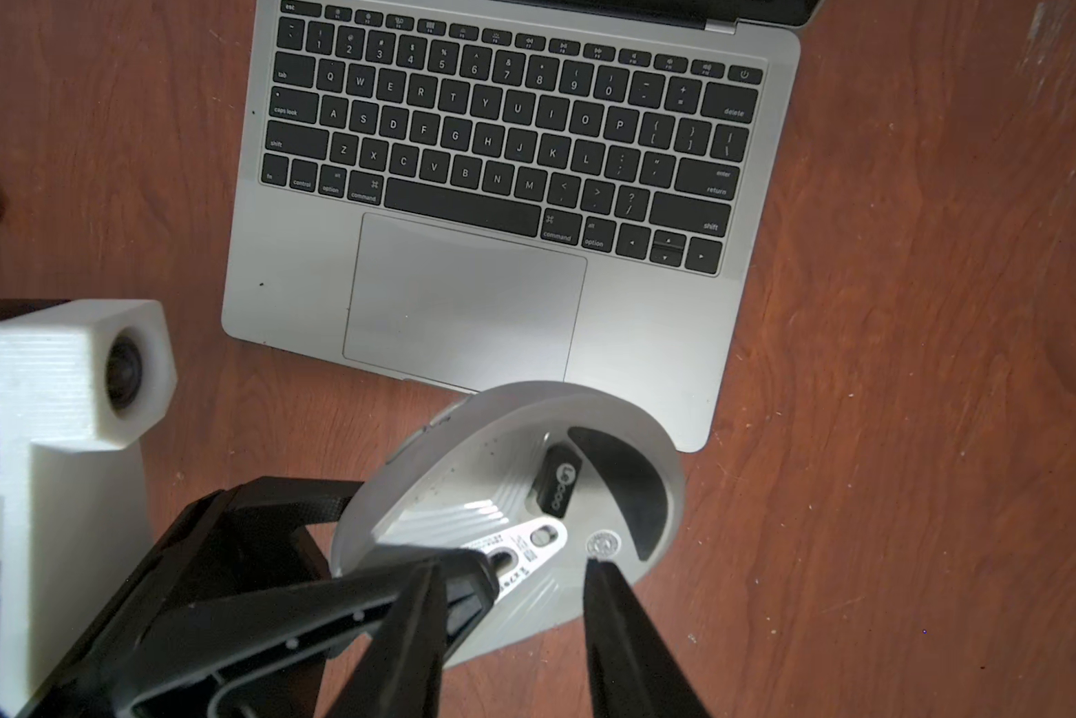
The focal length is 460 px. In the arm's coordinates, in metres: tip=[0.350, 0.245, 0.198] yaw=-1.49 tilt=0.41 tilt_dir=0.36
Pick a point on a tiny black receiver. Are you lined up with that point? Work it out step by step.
Tiny black receiver: at (562, 466)
Spot straight below the gripper: (535, 511)
Gap right in the image ~ 0.007 m
Gap up in the image ~ 0.012 m
Image right, in the arm's axes = (cos(yaw), sin(yaw)) = (cos(-1.49), sin(-1.49)) = (0.081, -0.997)
Image up, in the arm's axes = (-sin(yaw), cos(yaw)) = (0.997, 0.081)
Move = gap right * image right + gap up * image up = 0.007 * (0.081, -0.997) + 0.012 * (0.997, 0.081) = (0.013, -0.006) m
Target = tip + move = (0.350, 0.245) + (0.013, -0.006) = (0.363, 0.239) m
Distance to move = sqrt(0.013**2 + (-0.006)**2) = 0.014 m
Lined up (within 0.02 m)? 0.014 < 0.02, so yes
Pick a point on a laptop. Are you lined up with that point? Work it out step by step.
Laptop: at (520, 93)
Spot straight below the gripper: (535, 511)
Gap right in the image ~ -0.023 m
Gap up in the image ~ 0.162 m
Image right, in the arm's axes = (cos(yaw), sin(yaw)) = (cos(-1.49), sin(-1.49)) = (0.081, -0.997)
Image up, in the arm's axes = (-sin(yaw), cos(yaw)) = (0.997, 0.081)
Move = gap right * image right + gap up * image up = -0.023 * (0.081, -0.997) + 0.162 * (0.997, 0.081) = (0.160, 0.036) m
Target = tip + move = (0.350, 0.245) + (0.160, 0.036) = (0.510, 0.281) m
Distance to move = sqrt(0.160**2 + 0.036**2) = 0.164 m
Lined up (within 0.02 m)? 0.164 >= 0.02, so no
